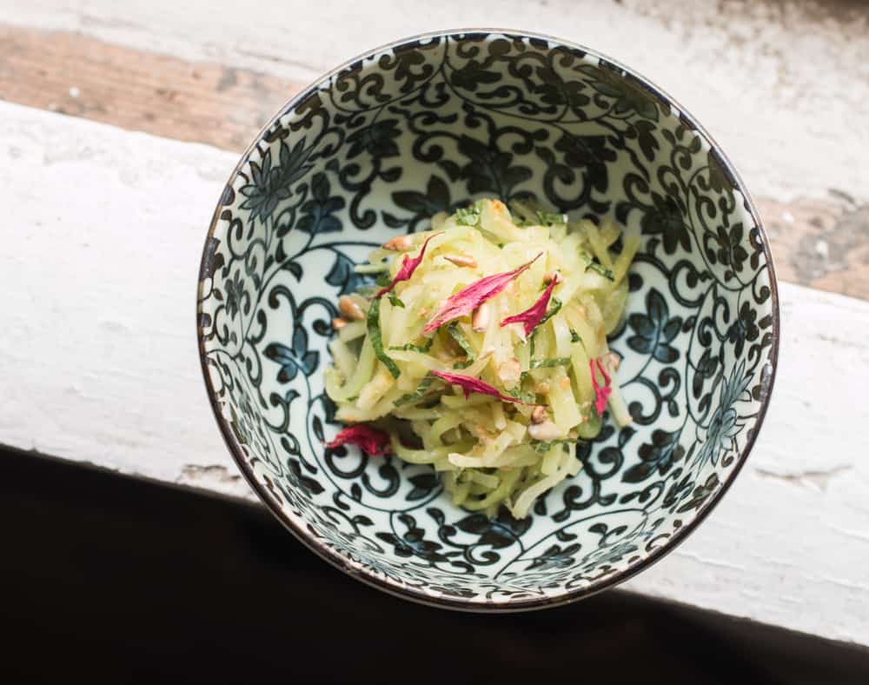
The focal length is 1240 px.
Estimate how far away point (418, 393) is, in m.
0.33
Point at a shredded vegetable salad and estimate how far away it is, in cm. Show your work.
Location: (485, 349)
Endpoints: (378, 453), (607, 223)
Size in the image = sqrt((607 - 378)^2 + (453 - 223)^2) = 325 px
Real size: about 8.8 cm
Distance = focal length * real size / size in the image = 1240 * 8.8 / 325 = 33.6 cm
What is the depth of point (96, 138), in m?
0.38
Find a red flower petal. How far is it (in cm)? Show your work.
Location: (474, 296)
Endpoints: (422, 329), (542, 253)
Size in the image = sqrt((542 - 422)^2 + (329 - 253)^2) = 142 px
Real size: about 3.7 cm
Distance = focal length * real size / size in the image = 1240 * 3.7 / 142 = 32.3 cm
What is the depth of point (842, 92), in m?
0.40
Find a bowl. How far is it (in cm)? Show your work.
Location: (441, 164)
Endpoints: (258, 138), (727, 486)
Size in the image = sqrt((727 - 258)^2 + (486 - 138)^2) = 584 px
Real size: about 16.3 cm
Distance = focal length * real size / size in the image = 1240 * 16.3 / 584 = 34.6 cm
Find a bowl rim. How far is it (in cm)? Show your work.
Location: (509, 601)
Endpoints: (431, 606), (566, 41)
Size in the image = sqrt((566 - 431)^2 + (606 - 41)^2) = 581 px
Real size: about 14.3 cm
Distance = focal length * real size / size in the image = 1240 * 14.3 / 581 = 30.5 cm
